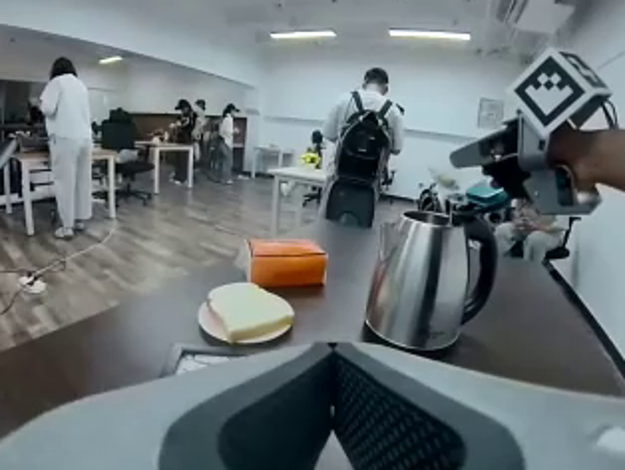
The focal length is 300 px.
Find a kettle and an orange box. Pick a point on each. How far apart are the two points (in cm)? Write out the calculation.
Kettle: at (418, 303), depth ≈ 40.1 cm
Orange box: at (269, 261), depth ≈ 55.4 cm
Difference in the image plane ≈ 24.6 cm
Depth difference = 55.4 - 40.1 = 15.3 cm
Straight-line distance = √(difference in the image plane² + depth difference²) = √(24.6² + 15.3²) = 29.0 cm
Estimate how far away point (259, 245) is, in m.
0.58
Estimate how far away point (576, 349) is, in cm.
41.2
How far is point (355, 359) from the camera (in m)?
0.09
